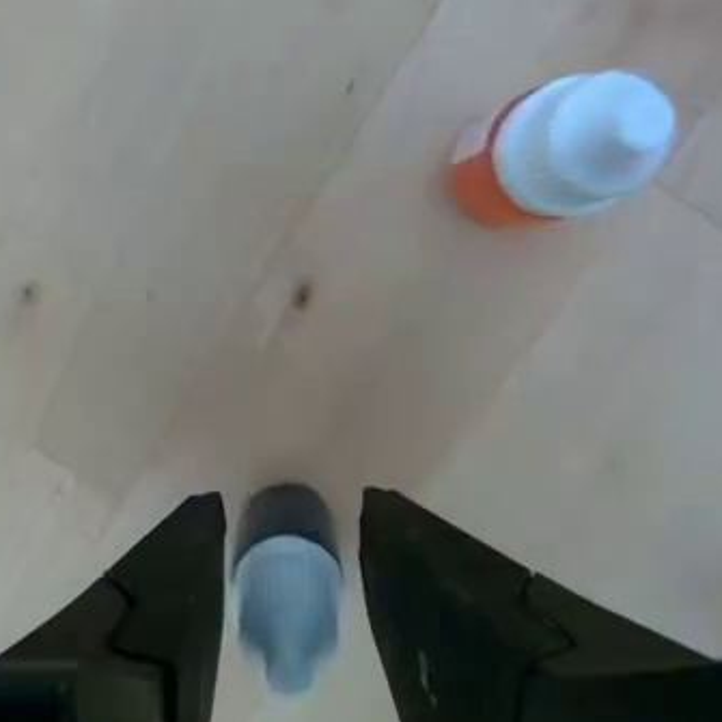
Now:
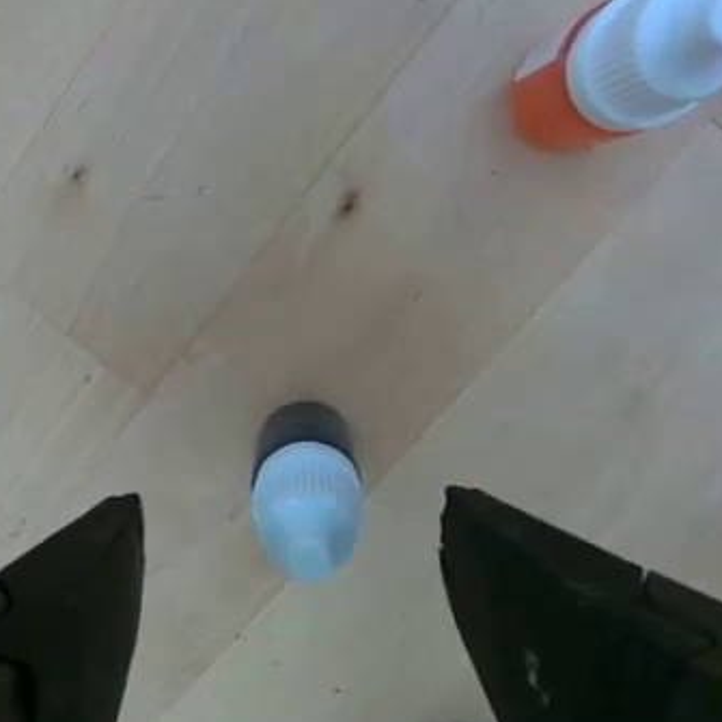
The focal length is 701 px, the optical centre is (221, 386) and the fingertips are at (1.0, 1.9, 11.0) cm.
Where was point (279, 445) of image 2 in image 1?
[256, 539]
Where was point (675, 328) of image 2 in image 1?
[644, 388]
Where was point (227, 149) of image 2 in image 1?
[174, 253]
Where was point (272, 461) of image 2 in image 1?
[249, 559]
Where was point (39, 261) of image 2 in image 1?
out of view
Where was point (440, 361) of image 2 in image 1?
[412, 436]
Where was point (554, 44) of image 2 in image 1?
[480, 135]
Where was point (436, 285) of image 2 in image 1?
[399, 365]
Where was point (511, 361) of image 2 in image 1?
[485, 431]
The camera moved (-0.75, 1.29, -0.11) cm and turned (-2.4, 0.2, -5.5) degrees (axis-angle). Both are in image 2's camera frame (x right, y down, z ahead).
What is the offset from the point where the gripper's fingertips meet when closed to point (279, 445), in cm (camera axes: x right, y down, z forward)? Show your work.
In image 1: (256, 539)
Lens distortion: small
Without the rotation = (256, 539) rotated by (2.4, -0.2, 5.5) degrees = (240, 511)
Disparity in y = 511 - 445 = 66 px
Pixels from centre = 511 - 386 = 125 px
Depth = (focal length · move down - pixels from centre · move ahead) / disparity = (701 · 1.29 - 125 · (-0.11)) / 66 = (904.29 - (-13.75)) / 66 = 918.04 / 66 = 13.9 cm
Right of the camera = (x - centre x) · depth / focal length = (279 - 221) · 13.9 / 701 = 1.2 cm
Down from the camera = (y - centre y) · depth / focal length = (445 - 386) · 13.9 / 701 = 1.2 cm
Offset = (right, down, depth) - fingertips = (1.2, 1.2, 13.9) - (1.0, 1.9, 11.0) = (0.2, -0.7, 2.9) cm
Would the fingertips close on that exact spot? no
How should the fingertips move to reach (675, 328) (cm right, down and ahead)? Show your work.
In image 1: (644, 388)
Lens distortion: small
Without the rotation = (644, 388) rotated by (2.4, -0.2, 5.5) degrees = (640, 399)
Disparity in y = 399 - 328 = 71 px
Pixels from centre = 399 - 386 = 13 px
Depth = (focal length · move down - pixels from centre · move ahead) / disparity = (701 · 1.29 - 13 · (-0.11)) / 71 = (904.29 - (-1.43)) / 71 = 905.72 / 71 = 12.8 cm
Right of the camera = (x - centre x) · depth / focal length = (675 - 221) · 12.8 / 701 = 8.3 cm
Down from the camera = (y - centre y) · depth / focal length = (328 - 386) · 12.8 / 701 = -1.1 cm
Offset = (right, down, depth) - fingertips = (8.3, -1.1, 12.8) - (1.0, 1.9, 11.0) = (7.3, -3.0, 1.8) cm
Would the fingertips close on that exact spot? no
